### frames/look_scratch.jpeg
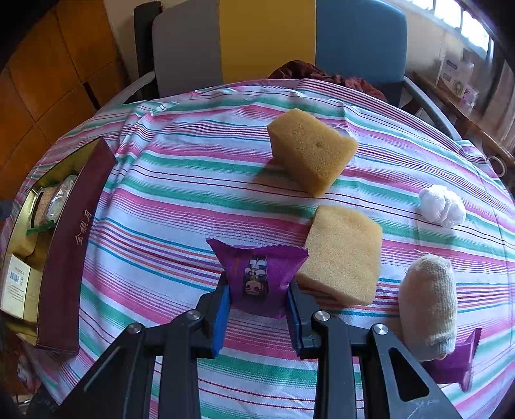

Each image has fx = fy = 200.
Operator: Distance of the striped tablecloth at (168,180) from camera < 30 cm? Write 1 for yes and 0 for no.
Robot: 1
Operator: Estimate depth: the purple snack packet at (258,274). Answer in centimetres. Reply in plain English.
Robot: Approximately 10 cm.
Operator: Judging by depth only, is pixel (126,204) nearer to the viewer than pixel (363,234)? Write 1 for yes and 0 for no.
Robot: 0
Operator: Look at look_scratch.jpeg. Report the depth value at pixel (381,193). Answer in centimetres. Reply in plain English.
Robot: About 18 cm from the camera.
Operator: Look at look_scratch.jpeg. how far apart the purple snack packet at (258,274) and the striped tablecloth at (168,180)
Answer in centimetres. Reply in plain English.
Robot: The distance is about 16 cm.
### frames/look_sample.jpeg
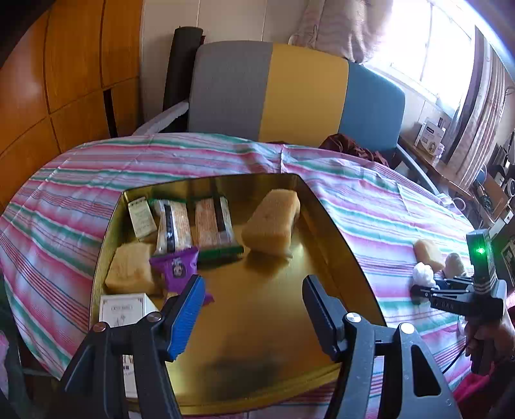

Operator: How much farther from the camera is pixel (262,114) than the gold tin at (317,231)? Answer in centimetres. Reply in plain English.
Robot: Around 56 cm deeper.
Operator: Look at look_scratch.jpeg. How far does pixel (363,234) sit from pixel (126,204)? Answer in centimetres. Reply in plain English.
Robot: Straight line: 23 cm.
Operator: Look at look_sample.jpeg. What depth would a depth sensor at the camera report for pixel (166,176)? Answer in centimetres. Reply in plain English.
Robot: The depth is 36 cm.
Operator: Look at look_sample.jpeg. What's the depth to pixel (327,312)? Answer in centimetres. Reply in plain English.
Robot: Its depth is about 8 cm.
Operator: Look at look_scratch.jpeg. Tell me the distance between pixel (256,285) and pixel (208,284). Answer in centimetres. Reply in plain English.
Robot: 6 cm or so.
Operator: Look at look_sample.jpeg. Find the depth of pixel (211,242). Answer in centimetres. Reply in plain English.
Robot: Its depth is about 23 cm.
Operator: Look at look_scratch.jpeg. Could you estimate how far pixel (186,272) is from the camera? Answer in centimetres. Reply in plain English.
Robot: Roughly 15 cm from the viewpoint.
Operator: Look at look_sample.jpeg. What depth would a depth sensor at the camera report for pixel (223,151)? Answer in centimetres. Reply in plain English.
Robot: Estimated at 44 cm.
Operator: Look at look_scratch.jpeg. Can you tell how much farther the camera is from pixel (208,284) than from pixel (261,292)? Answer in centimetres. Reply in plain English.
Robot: Depth difference is 5 cm.
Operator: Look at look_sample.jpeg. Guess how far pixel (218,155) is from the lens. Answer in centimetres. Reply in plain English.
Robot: Around 42 cm.
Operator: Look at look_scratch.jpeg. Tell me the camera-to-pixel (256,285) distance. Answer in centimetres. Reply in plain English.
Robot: The camera is 10 cm from pixel (256,285).
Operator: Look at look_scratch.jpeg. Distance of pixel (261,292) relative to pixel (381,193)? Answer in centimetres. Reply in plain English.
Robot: 17 cm
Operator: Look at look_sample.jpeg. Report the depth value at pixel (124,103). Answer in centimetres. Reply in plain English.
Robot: That's 85 cm.
